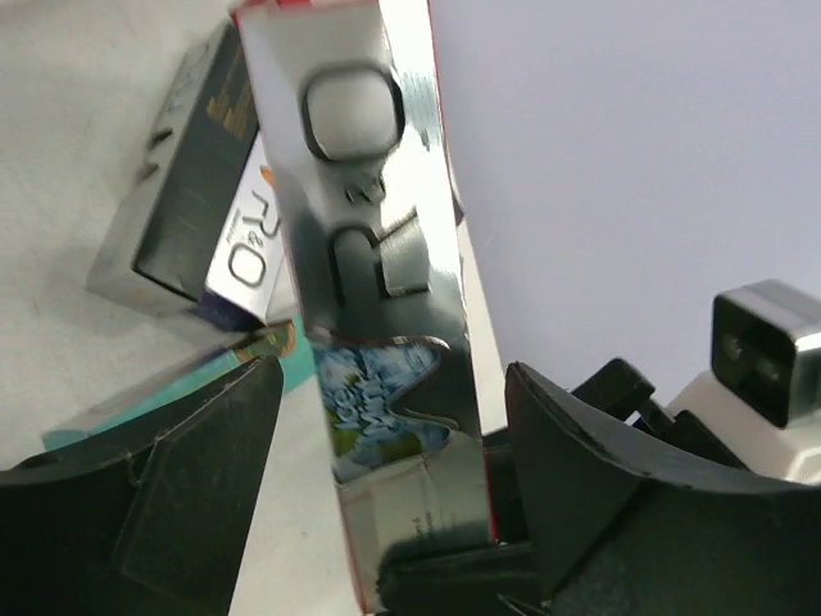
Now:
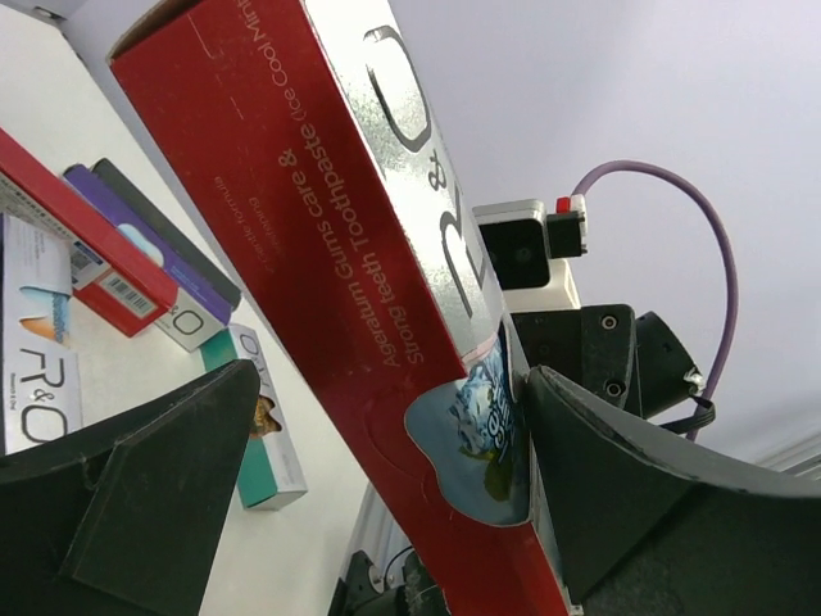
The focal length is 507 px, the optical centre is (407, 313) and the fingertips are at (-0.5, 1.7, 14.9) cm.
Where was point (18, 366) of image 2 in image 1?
[243, 204]
